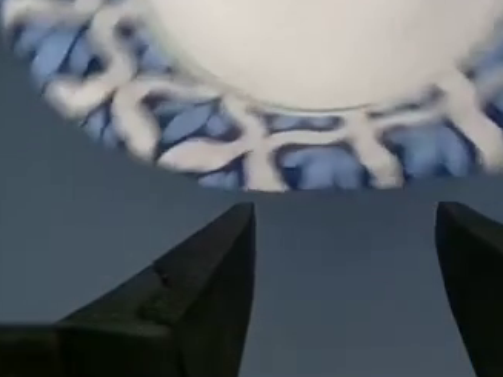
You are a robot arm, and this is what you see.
Determine the left-right offset of the dish seen at (476, 113) from the fingertips. Roughly is fine. Answer: 31 mm to the right.
Along the hand's up/down axis, how far is the dish seen at (476, 113) from the gripper's pointing line? Roughly is fine. Answer: 21 mm up.
how far is the dish seen at (476, 113) in front of gripper along the direction its pointing
Roughly is fine. Answer: 16 mm.
